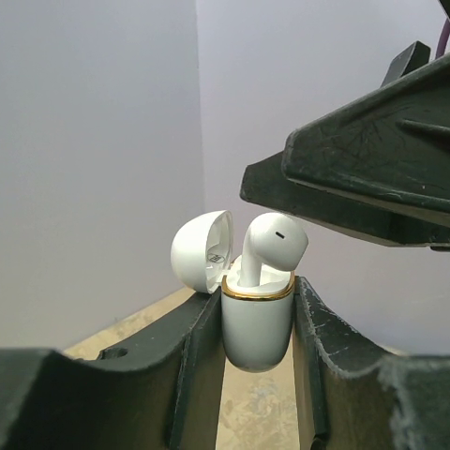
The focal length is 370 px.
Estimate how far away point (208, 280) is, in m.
0.109
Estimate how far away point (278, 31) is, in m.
0.696
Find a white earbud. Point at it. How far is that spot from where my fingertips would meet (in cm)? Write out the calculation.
Where the fingertips would meet: at (260, 288), depth: about 14.8 cm
White earbud: at (276, 243), depth: about 10.0 cm
Ahead = object depth - fingertip depth = 10.0 - 14.8 = -4.8 cm
Right of the fingertips: about 0.7 cm
Down from the fingertips: about -2.0 cm
Distance = sqrt(ahead^2 + right^2 + down^2) = sqrt((-4.8)^2 + 0.7^2 + (-2.0)^2) = 5.2 cm
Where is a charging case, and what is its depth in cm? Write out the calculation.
Location: (257, 313)
Opposite edges: (199, 216), (284, 353)
Apparent span = sqrt((284 - 199)^2 + (353 - 216)^2) = 161 px
Physical span: about 5.0 cm
Distance from the camera = focal length * physical span / apparent span = 370 * 5.0 / 161 = 11.5 cm
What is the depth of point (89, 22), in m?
0.589
